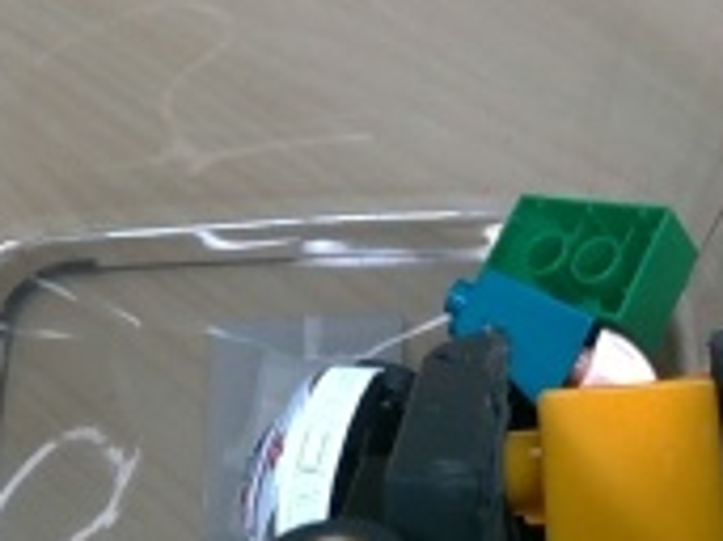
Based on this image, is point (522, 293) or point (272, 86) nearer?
point (522, 293)

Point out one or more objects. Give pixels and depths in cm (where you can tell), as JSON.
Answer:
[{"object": "blue block", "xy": [526, 336]}, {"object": "green block", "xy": [598, 255], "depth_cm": 22.2}, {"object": "yellow block", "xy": [632, 530], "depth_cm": 8.7}]

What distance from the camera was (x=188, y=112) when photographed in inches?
11.50

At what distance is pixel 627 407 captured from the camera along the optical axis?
91 millimetres

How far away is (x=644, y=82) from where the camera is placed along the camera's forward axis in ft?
0.899

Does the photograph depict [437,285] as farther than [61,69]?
No

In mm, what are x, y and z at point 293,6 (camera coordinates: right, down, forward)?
(-19, -83, 305)

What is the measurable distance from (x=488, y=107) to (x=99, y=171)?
114 millimetres

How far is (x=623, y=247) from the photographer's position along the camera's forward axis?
8.67 inches

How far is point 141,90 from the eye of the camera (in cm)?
29.8

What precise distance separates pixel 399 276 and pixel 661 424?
0.554 feet

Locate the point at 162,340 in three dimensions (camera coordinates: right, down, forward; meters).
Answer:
(-0.052, 0.019, 0.259)

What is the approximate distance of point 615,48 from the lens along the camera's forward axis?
28.1 centimetres

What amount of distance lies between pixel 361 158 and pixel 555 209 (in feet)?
0.214

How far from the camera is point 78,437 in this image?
0.823 feet

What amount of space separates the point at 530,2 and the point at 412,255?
0.318 feet

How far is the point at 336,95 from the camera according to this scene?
288 mm

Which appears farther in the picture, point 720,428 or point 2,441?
point 2,441
